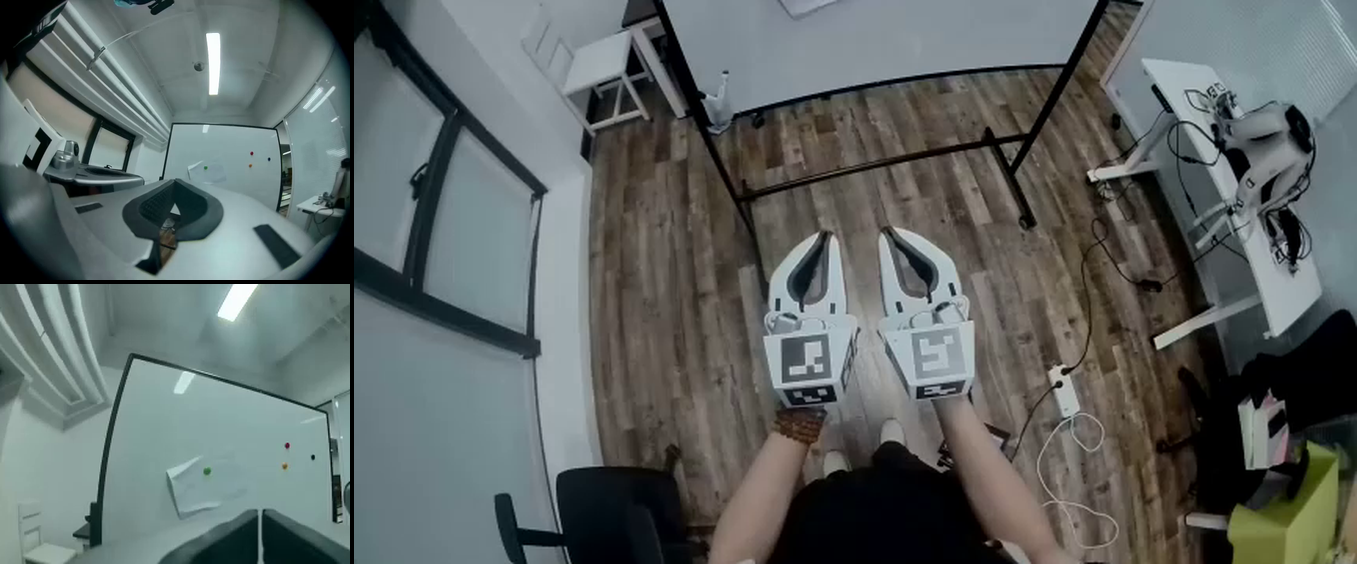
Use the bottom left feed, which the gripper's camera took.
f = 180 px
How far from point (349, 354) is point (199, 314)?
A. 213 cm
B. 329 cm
A. 213 cm
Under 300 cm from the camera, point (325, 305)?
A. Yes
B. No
A. Yes
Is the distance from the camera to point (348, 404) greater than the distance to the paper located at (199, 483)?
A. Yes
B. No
A. Yes
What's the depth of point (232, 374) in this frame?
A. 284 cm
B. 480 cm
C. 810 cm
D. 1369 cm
A. 284 cm
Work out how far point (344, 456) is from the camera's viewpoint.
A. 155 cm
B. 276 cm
A. 155 cm
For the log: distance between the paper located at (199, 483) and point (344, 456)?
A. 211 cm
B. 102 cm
A. 211 cm
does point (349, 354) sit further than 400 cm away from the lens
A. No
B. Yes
A. No
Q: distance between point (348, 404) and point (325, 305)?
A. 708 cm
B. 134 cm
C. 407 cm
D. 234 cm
B. 134 cm
